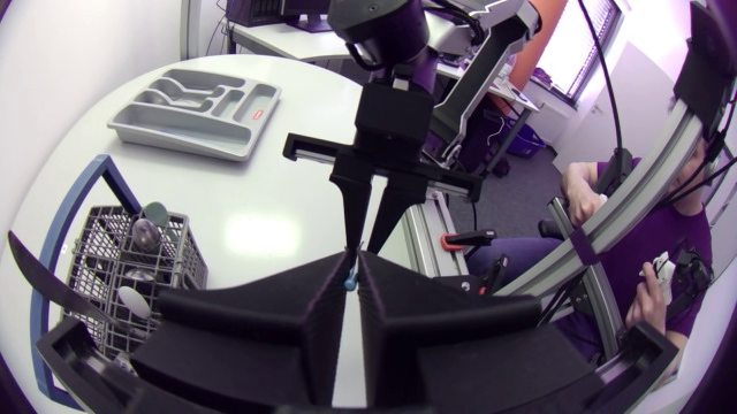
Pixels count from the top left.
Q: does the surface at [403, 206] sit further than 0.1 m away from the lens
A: yes
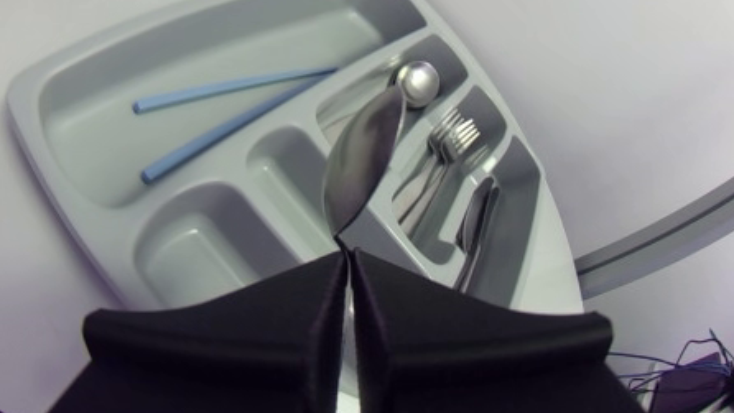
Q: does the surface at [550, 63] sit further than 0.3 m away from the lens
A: yes
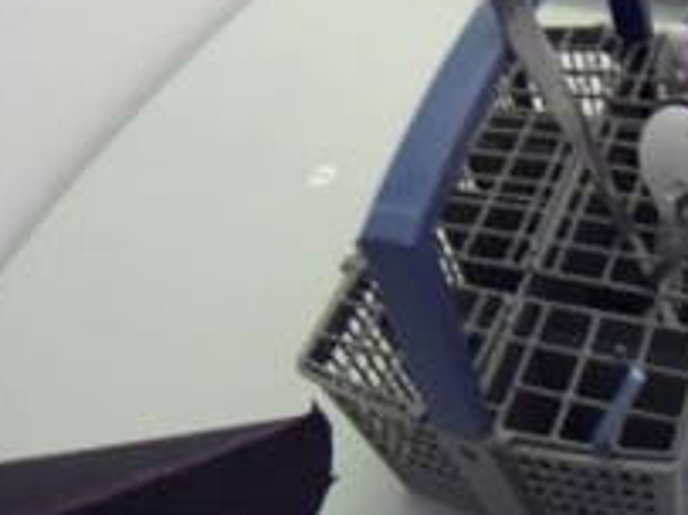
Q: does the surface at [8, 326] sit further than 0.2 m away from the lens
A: yes
